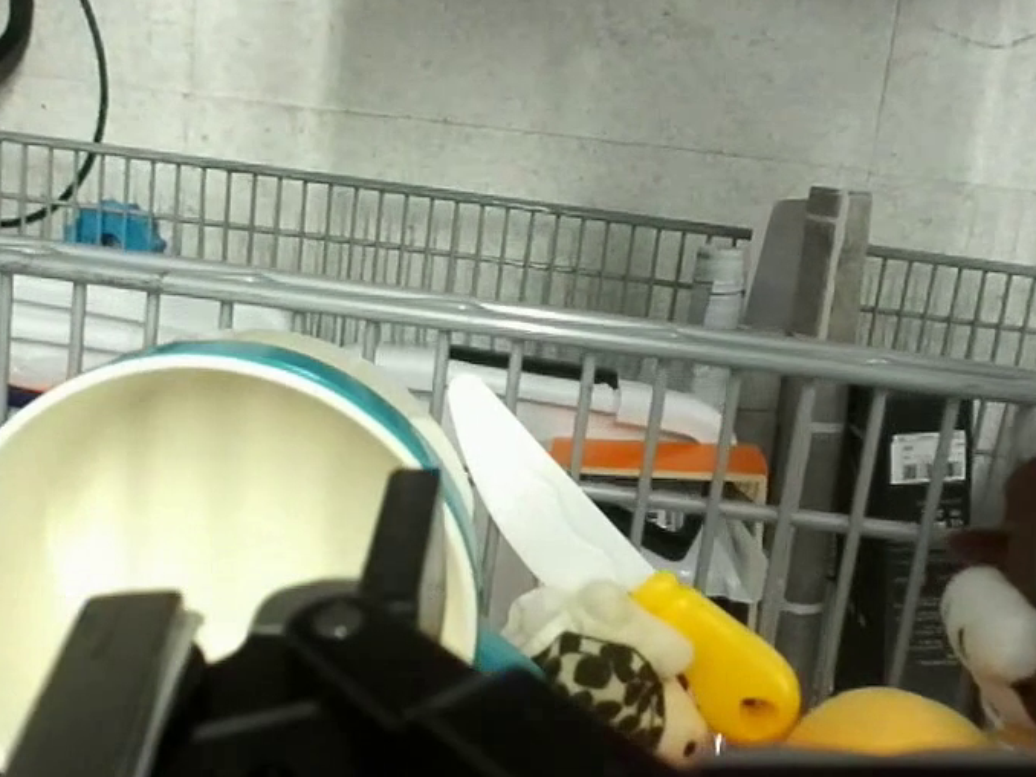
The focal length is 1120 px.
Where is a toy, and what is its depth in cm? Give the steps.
Pixel: (877, 721)
Endpoints: (805, 715), (980, 729)
Span in pixels = √((980 - 805)² + (729 - 715)²) = 176 px
True span ≈ 4.5 cm
Depth = focal length · true span / span in pixels = 1120 · 4.5 / 176 = 28.6 cm
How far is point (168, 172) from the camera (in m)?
1.000
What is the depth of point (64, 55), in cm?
101.5
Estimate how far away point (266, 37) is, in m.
1.006
